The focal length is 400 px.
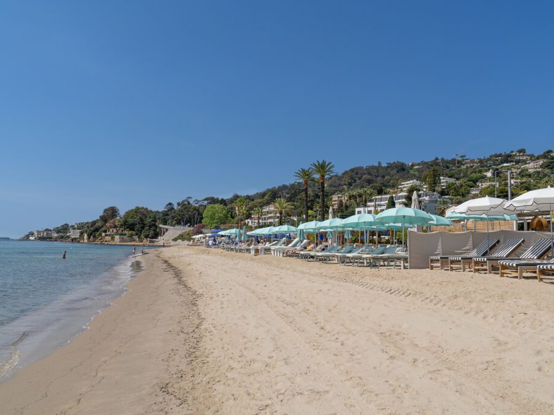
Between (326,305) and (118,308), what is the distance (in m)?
6.13

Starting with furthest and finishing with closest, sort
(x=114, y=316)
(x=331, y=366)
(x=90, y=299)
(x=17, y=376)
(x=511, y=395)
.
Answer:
(x=90, y=299), (x=114, y=316), (x=17, y=376), (x=331, y=366), (x=511, y=395)

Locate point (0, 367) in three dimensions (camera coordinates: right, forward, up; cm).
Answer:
(-399, 596, -232)

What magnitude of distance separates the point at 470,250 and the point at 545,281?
16.6 ft

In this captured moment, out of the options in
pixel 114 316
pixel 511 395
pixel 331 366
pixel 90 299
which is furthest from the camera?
pixel 90 299

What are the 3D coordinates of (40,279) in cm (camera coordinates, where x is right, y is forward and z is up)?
(-1161, 2017, -354)

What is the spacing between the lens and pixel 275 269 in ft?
53.2

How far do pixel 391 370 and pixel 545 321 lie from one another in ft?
8.52

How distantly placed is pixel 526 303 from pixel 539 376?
2.75 m

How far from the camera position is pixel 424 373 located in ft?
13.1

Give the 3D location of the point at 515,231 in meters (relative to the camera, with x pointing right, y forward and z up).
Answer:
(8.16, 13.49, -0.84)

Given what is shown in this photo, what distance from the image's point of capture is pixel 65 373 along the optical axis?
545 cm

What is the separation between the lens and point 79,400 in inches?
172

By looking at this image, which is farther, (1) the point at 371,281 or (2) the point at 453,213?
(2) the point at 453,213

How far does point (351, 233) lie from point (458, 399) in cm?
3451

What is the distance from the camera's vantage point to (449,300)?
22.6 feet

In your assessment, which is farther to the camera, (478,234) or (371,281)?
(478,234)

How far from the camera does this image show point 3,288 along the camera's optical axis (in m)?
15.9

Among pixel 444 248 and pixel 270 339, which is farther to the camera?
pixel 444 248

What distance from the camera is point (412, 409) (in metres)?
3.27

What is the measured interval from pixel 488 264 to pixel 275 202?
51878 mm

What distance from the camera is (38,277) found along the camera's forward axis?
2084cm

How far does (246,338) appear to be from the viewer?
593cm
